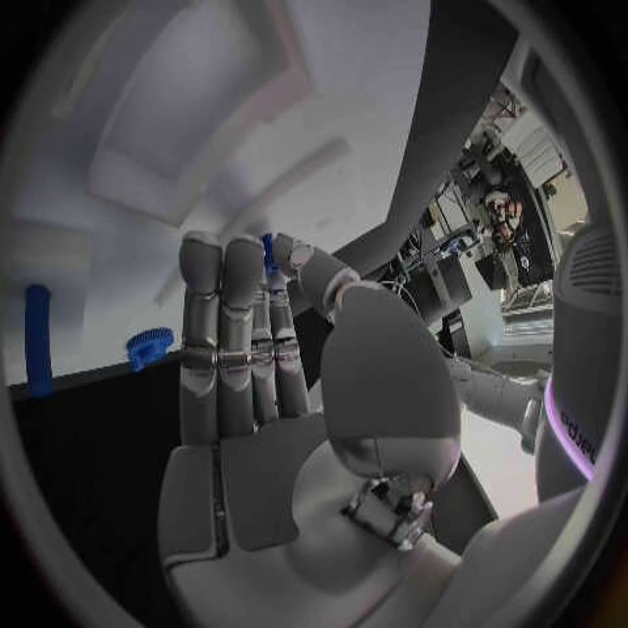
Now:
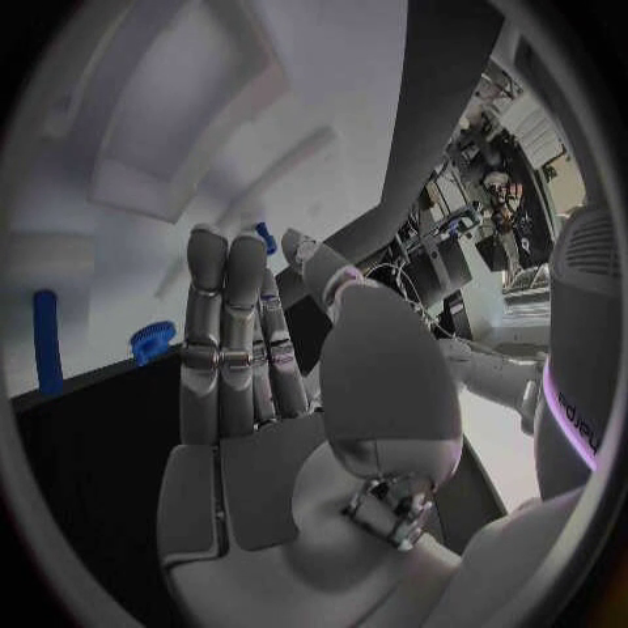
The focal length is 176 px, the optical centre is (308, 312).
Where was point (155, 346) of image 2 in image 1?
[152, 352]
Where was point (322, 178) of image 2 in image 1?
[332, 191]
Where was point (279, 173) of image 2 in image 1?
[290, 182]
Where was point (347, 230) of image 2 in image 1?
[352, 246]
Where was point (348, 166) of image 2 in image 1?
[359, 181]
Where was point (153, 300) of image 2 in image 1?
[152, 305]
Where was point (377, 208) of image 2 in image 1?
[383, 225]
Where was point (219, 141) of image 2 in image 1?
[231, 143]
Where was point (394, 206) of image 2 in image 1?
[398, 223]
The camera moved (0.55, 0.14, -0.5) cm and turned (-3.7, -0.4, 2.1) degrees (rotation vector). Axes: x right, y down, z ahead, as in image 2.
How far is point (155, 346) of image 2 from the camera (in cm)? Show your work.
Same point in image 1: (152, 352)
Lens distortion: too large to triangulate
Estimated depth ≈ 16.4 cm
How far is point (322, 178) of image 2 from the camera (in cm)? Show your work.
Same point in image 1: (332, 191)
Lens distortion: too large to triangulate
Estimated depth ≈ 11.7 cm
